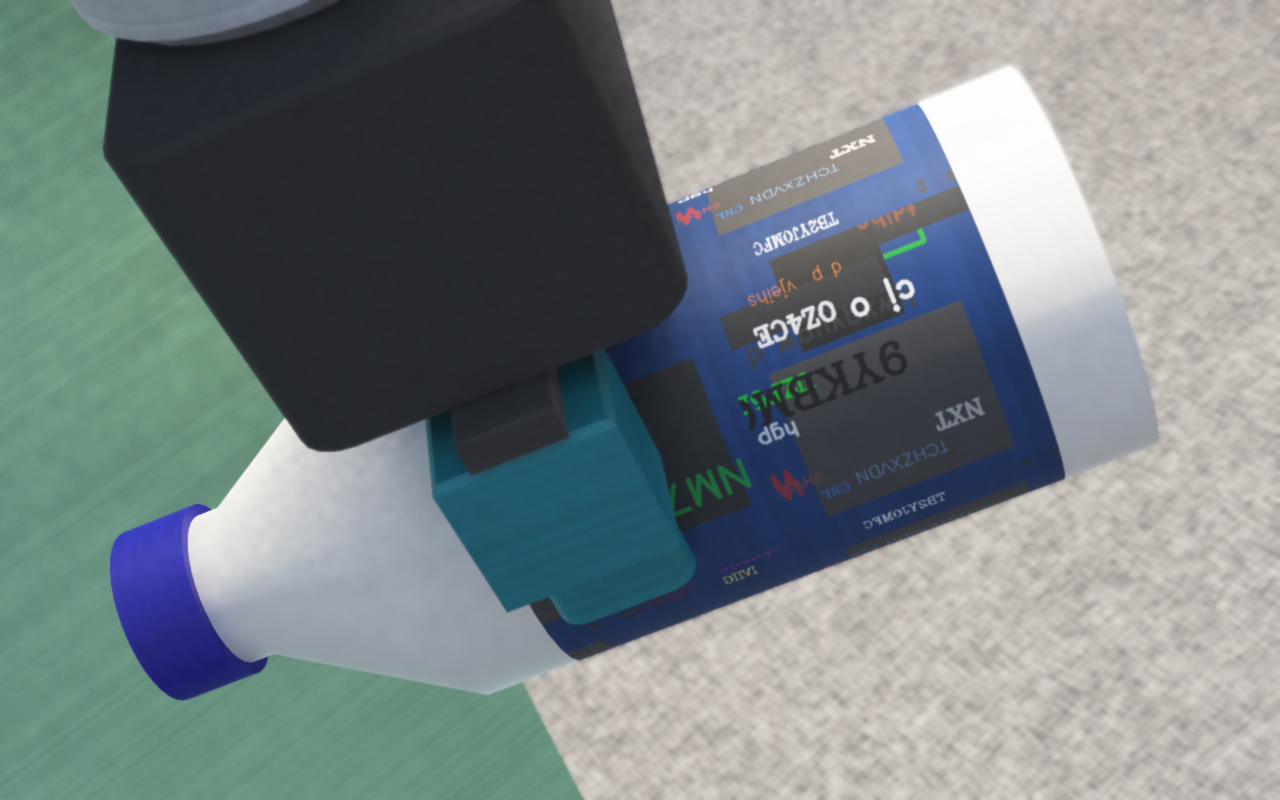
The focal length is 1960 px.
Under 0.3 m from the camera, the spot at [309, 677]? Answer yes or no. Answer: no
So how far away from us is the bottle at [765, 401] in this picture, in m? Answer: roughly 0.282 m
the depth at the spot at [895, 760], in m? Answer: roughly 1.400 m
